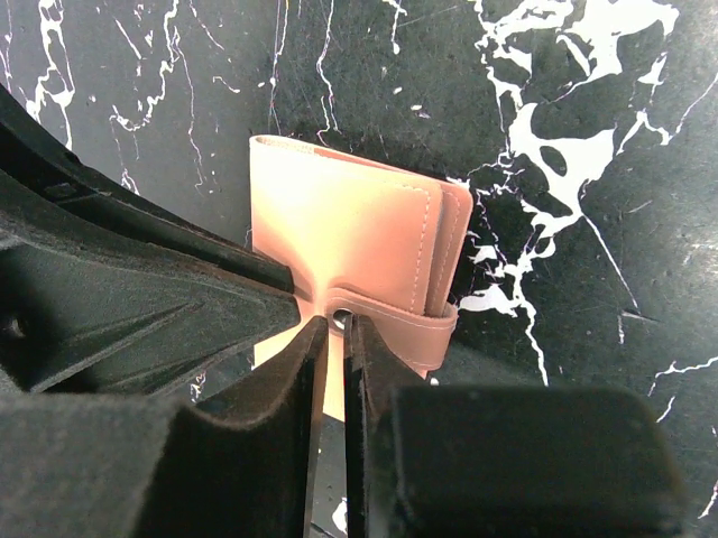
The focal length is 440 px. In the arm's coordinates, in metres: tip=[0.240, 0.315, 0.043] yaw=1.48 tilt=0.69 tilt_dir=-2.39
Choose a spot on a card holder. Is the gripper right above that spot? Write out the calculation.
Card holder: pixel (367, 234)
Going straight down, the gripper lands at: (341, 317)
Gap right in the image ≈ 0.007 m
Gap up in the image ≈ 0.030 m
Image right, in the arm's axes = (cos(yaw), sin(yaw)) = (cos(1.48), sin(1.48)) = (0.091, 0.996)
Image up, in the arm's axes = (-sin(yaw), cos(yaw)) = (-0.996, 0.091)
Move = gap right · image right + gap up · image up = 0.007 · (0.091, 0.996) + 0.030 · (-0.996, 0.091) = (-0.029, 0.010) m
New position = tip + move = (0.240, 0.315) + (-0.029, 0.010) = (0.211, 0.325) m
Length of the move = √((-0.029)² + 0.010²) = 0.031 m
Lined up (within 0.02 m)? 0.031 ≥ 0.02, so no
